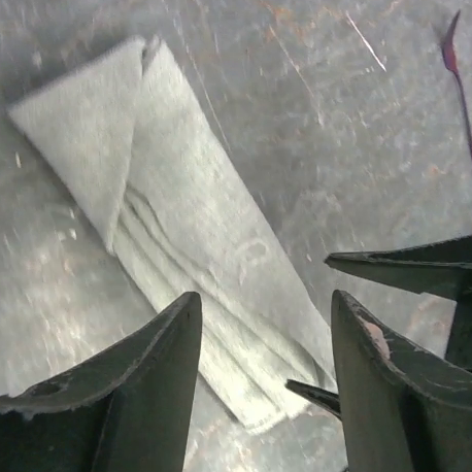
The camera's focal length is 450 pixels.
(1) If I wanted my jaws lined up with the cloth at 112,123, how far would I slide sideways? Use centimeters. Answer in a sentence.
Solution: For the fingers to line up with the cloth at 112,123, the hand should shift 7.2 cm to the left.
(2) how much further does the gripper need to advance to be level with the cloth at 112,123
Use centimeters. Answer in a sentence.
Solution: The approach-axis offset between the TCP and the cloth at 112,123 is 9.9 cm.
